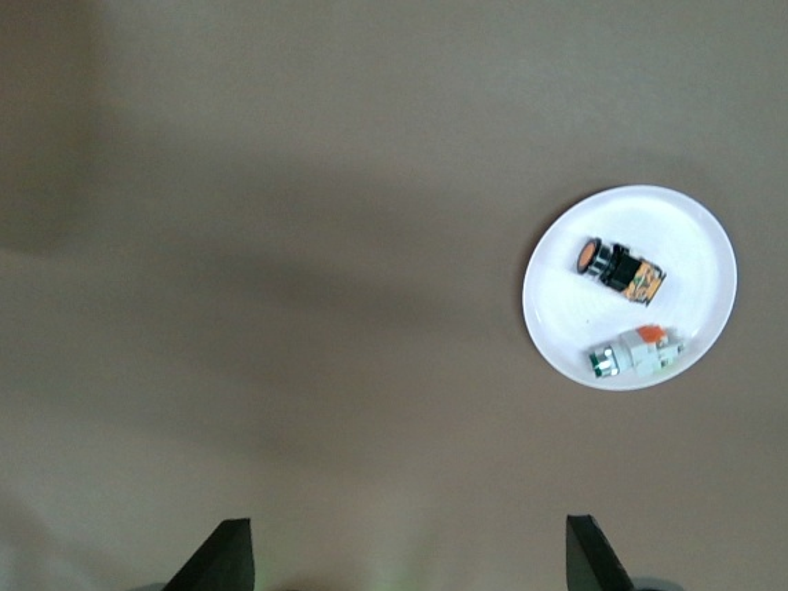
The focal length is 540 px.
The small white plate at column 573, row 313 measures 18.6 cm across.
